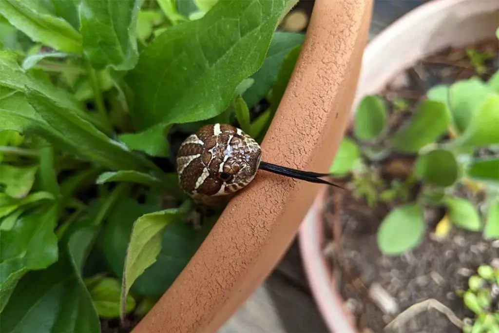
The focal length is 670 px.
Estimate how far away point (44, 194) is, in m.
0.232
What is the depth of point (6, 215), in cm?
23.3
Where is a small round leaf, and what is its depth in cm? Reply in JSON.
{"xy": [401, 229], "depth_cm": 30.5}
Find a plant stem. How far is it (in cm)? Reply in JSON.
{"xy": [98, 97], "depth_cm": 25.2}
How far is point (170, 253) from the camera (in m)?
0.238
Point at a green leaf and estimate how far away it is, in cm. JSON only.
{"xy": [83, 136], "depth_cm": 21.7}
